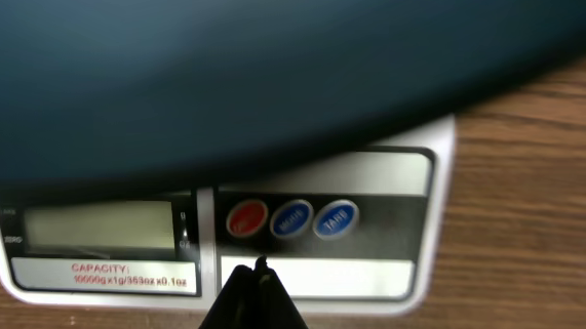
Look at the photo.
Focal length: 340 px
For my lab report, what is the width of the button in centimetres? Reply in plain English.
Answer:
It measures about 1.5 cm.
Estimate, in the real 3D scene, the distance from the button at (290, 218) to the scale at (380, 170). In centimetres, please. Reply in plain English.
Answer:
~3.1 cm
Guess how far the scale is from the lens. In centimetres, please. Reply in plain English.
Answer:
The camera is 10.2 cm from the scale.
